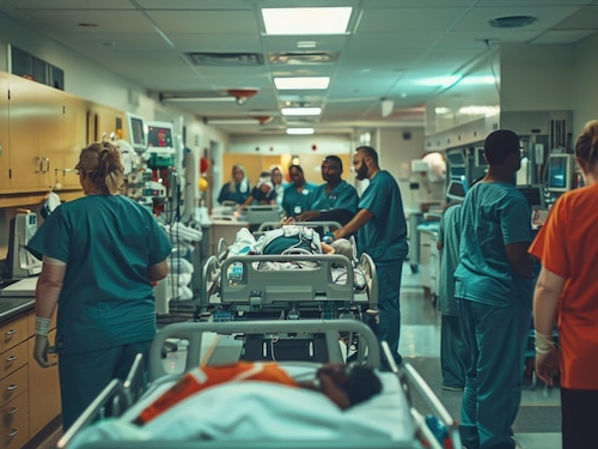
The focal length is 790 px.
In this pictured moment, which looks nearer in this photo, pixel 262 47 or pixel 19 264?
pixel 19 264

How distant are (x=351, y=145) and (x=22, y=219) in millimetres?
15361

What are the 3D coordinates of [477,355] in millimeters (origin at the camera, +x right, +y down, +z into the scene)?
(802, 585, 3574)

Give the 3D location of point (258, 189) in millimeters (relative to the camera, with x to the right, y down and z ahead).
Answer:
(-579, -500, 11446)

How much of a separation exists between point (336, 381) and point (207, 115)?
12341mm

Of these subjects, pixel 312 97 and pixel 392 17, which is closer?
pixel 392 17

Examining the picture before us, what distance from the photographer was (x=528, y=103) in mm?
6676

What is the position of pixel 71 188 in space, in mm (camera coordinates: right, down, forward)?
(-1616, -254, 5601)

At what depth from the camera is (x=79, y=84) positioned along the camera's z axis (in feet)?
22.5

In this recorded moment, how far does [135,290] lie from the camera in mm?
3078

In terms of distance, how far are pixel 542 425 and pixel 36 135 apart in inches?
133

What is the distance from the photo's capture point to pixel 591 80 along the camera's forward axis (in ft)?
20.6

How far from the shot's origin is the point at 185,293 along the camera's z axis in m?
7.50

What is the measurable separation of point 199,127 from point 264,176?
1.72m

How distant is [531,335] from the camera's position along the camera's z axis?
16.9ft

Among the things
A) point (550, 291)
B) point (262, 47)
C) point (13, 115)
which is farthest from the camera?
point (262, 47)

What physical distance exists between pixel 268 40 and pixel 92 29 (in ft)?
4.54

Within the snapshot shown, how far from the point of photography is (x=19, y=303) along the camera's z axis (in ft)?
12.7

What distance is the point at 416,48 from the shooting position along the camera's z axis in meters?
6.75

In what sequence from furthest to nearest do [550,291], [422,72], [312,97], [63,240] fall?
1. [312,97]
2. [422,72]
3. [63,240]
4. [550,291]

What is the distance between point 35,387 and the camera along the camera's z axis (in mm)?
4025

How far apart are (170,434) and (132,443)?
0.36 ft
